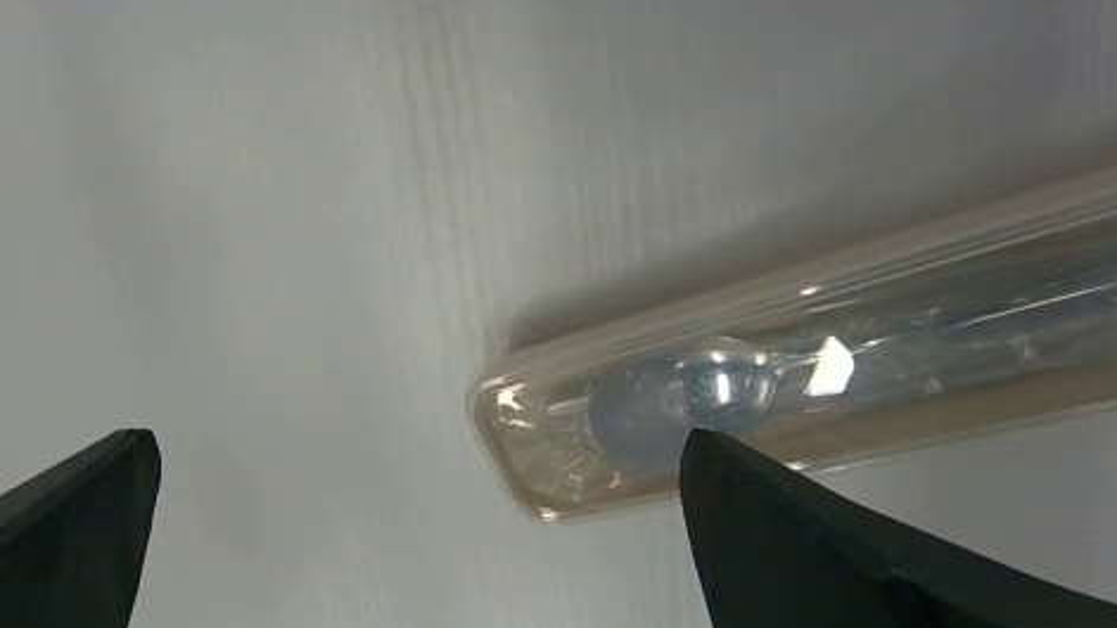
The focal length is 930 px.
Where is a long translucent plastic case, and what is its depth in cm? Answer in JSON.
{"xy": [1016, 311], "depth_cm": 20.6}
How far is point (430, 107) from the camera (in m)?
0.246
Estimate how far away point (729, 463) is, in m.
0.127
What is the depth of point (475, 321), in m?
0.269
